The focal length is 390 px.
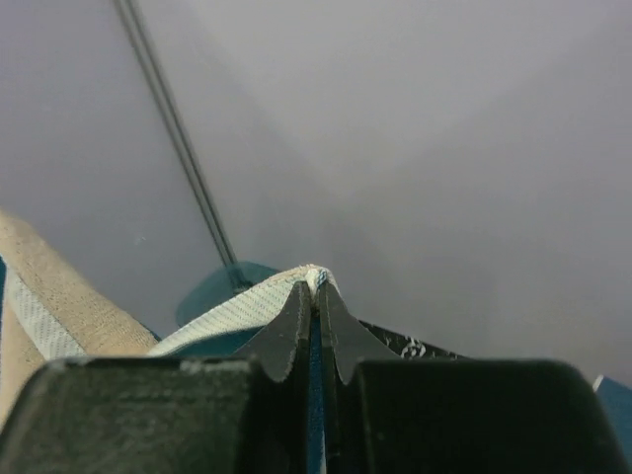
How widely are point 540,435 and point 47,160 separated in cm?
82.3

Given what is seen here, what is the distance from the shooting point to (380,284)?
2.636ft

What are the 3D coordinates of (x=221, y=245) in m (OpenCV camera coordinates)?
(-0.263, 0.011, 1.034)

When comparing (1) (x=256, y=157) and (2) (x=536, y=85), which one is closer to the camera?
(2) (x=536, y=85)

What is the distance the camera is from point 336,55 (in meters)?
0.552

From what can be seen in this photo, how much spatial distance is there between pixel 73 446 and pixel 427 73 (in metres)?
0.545

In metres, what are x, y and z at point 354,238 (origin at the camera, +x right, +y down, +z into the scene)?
(0.067, -0.006, 0.763)

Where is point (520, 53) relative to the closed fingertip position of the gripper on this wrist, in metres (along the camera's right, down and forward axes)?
(0.227, -0.229, 0.279)

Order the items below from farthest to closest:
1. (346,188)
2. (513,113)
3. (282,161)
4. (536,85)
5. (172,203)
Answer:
(172,203)
(282,161)
(346,188)
(513,113)
(536,85)

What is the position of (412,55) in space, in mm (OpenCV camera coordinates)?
(119, -239, 494)

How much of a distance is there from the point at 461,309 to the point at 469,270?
0.342 ft

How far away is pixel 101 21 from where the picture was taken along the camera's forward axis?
691 millimetres

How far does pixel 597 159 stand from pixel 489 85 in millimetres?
153

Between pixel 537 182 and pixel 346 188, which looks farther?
pixel 346 188

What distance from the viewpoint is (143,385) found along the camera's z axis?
0.032 meters

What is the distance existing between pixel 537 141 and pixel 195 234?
2.530ft

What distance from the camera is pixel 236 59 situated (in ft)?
2.150

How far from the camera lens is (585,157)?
454 millimetres

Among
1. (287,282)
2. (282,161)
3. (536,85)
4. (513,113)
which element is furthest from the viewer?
(282,161)

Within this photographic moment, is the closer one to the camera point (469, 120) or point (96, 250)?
point (469, 120)

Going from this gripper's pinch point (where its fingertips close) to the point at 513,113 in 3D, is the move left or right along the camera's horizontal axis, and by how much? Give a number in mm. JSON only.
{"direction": "right", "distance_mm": 239}

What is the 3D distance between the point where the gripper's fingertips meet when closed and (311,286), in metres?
0.012

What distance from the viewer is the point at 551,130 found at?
0.457 m

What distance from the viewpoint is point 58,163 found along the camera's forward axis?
26.94 inches

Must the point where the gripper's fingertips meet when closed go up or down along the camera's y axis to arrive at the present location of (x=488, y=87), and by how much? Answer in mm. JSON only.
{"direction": "up", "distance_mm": 207}

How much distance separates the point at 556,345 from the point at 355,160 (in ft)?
1.506

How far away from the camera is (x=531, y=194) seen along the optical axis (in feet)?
1.691
